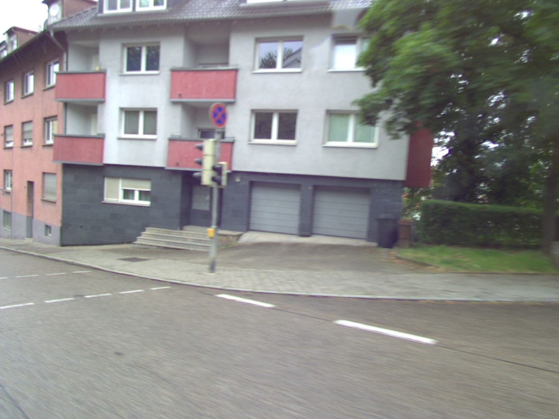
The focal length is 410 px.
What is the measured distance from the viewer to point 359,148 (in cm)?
1481

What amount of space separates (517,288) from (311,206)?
7.92 m

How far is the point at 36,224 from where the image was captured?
848 inches

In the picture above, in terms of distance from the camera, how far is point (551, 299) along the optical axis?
808 cm

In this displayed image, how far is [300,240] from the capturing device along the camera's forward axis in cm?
1503

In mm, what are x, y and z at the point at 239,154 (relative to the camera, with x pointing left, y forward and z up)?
(1590, 15962, 2108)

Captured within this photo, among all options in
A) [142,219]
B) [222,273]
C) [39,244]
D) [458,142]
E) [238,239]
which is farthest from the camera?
[458,142]

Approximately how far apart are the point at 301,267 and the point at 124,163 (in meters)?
10.4

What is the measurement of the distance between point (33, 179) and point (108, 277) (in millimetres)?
15110

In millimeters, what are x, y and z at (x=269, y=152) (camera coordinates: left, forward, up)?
(390, 15711, 2132)

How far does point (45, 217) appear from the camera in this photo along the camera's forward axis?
20668 millimetres

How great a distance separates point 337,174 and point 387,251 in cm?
347

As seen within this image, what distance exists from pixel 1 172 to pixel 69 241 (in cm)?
1265

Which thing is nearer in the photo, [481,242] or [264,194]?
[481,242]

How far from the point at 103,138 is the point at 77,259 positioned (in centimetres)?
610

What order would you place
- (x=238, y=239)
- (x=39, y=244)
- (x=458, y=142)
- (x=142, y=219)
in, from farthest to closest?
(x=458, y=142), (x=39, y=244), (x=142, y=219), (x=238, y=239)

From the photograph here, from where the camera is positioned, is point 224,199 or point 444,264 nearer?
point 444,264

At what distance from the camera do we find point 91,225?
18.2 meters

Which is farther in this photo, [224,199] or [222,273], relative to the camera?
[224,199]

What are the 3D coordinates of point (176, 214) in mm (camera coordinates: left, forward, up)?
(4329, 17014, -196)

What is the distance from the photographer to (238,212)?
53.6 ft

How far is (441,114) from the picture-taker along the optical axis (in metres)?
8.72

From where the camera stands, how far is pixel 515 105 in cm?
803
